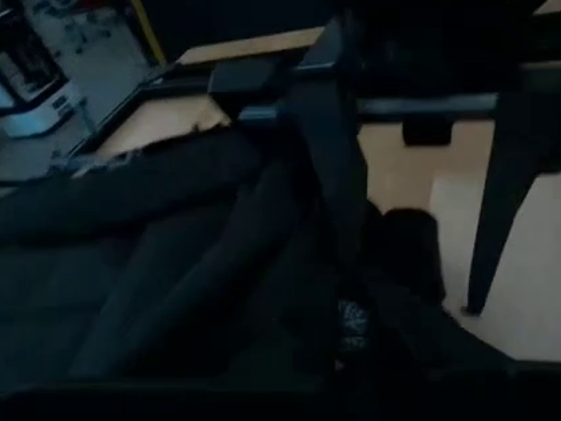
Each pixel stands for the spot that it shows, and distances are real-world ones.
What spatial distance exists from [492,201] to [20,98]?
12.194ft

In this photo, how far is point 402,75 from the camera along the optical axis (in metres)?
0.171

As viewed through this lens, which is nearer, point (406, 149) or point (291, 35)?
point (406, 149)

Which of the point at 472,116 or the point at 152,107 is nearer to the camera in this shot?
the point at 472,116

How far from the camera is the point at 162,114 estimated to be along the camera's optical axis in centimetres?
63.5

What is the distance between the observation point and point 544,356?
23.7 cm

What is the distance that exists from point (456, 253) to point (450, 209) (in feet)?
0.150

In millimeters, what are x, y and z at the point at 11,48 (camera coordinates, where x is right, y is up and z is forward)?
(-1913, 1151, 3116)

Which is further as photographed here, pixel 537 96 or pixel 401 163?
pixel 401 163

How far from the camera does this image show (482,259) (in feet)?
0.477

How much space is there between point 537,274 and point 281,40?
0.533 meters

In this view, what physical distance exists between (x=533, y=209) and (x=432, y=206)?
7.2cm

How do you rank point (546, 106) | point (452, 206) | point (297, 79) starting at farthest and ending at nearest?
point (452, 206), point (297, 79), point (546, 106)

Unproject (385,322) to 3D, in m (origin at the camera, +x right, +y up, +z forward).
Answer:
(0.018, -0.019, 0.072)

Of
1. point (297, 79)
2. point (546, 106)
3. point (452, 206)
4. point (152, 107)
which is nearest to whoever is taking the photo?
point (546, 106)

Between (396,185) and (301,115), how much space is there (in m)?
0.223

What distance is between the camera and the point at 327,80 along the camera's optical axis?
174 millimetres

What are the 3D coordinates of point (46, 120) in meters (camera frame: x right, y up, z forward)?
(-1.748, 0.669, 3.273)

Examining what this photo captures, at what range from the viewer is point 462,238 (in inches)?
12.23

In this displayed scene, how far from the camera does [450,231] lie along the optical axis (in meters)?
0.318

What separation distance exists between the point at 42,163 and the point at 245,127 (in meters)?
3.133

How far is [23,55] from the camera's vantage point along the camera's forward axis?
3.189m

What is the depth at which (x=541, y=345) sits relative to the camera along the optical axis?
0.793ft
